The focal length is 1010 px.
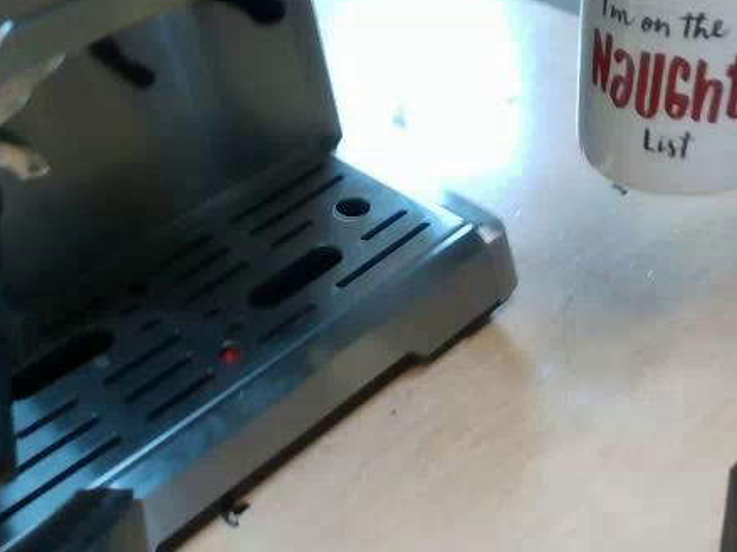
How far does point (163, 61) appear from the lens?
0.469m

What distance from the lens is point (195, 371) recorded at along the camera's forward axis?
44.3cm

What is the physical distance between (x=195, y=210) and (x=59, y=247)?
3.06 inches

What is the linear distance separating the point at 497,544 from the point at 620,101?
0.629 ft

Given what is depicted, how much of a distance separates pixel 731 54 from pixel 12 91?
23.8 cm

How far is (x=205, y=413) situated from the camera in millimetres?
426

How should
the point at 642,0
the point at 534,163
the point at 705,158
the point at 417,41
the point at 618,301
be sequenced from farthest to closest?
1. the point at 417,41
2. the point at 534,163
3. the point at 618,301
4. the point at 705,158
5. the point at 642,0

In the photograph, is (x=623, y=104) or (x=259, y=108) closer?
(x=623, y=104)

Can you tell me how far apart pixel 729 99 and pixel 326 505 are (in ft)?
0.783

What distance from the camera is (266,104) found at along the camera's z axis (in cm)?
52.9

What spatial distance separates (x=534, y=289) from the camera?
0.555 metres

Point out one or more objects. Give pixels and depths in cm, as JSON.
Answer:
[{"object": "white mug", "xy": [699, 37], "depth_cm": 34.5}]

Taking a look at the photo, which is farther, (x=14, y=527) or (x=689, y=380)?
(x=689, y=380)

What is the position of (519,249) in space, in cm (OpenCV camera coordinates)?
(8.7, -1.5, 58.1)

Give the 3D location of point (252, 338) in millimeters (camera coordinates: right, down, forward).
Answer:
(-52, 28, 457)

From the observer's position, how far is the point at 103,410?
1.407 ft

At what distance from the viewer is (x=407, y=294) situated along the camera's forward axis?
1.572 ft

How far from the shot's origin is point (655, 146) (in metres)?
0.382
